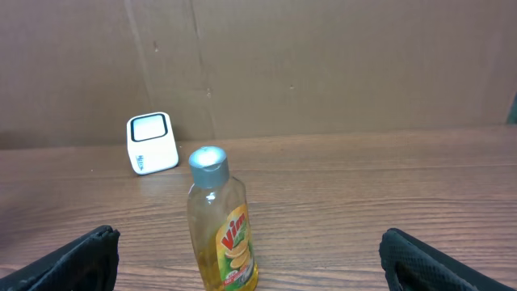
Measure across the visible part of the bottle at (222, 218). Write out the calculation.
Actual size ≈ 5.3 cm
Opposite edges: (189, 224), (247, 215)
Size in pixels = √((247 − 189)² + (224 − 215)²) = 59 px
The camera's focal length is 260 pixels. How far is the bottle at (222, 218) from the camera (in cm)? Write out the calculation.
Depth = focal length × actual size / size in pixels = 260 × 5.3 / 59 = 23.4 cm
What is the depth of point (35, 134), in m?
0.720
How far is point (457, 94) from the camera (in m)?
0.553
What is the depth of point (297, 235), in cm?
34.2
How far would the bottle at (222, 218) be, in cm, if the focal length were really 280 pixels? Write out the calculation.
Depth = focal length × actual size / size in pixels = 280 × 5.3 / 59 = 25.2 cm
